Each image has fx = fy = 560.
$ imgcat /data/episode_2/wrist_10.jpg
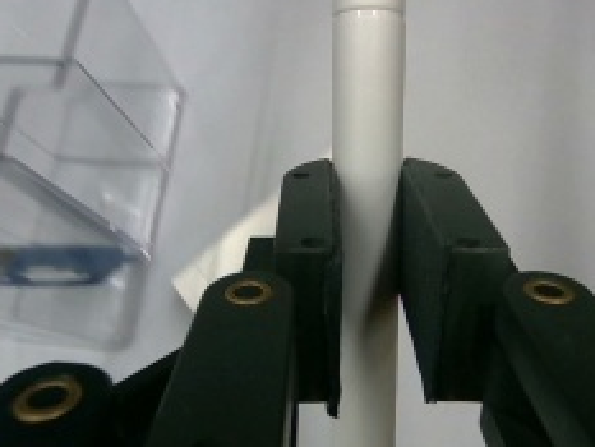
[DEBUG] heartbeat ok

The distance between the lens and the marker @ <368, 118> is 9.4 centimeters.
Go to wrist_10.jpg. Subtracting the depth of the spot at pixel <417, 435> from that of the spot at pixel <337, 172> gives -10.8 centimeters.
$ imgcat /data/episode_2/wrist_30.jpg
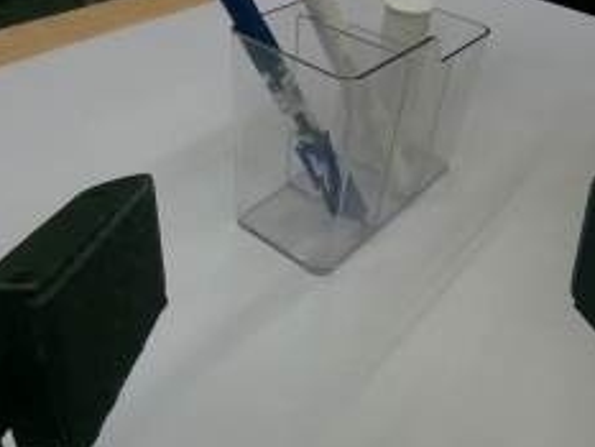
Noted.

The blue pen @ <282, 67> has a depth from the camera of 21.4 centimeters.
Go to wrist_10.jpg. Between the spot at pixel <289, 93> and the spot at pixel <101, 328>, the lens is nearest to the spot at pixel <101, 328>.
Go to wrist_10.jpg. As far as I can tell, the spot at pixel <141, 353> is 23.5 centimeters from the camera.
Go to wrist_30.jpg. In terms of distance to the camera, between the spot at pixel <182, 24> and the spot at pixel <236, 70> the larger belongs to the spot at pixel <182, 24>.
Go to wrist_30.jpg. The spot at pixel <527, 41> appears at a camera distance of 48.7 centimeters.
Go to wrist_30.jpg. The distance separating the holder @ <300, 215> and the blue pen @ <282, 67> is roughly 7.0 centimeters.
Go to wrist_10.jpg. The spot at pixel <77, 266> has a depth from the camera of 19.4 centimeters.
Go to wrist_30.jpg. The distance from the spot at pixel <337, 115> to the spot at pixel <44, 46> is 34.3 centimeters.
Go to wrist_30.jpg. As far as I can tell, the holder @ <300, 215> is 25.5 centimeters from the camera.
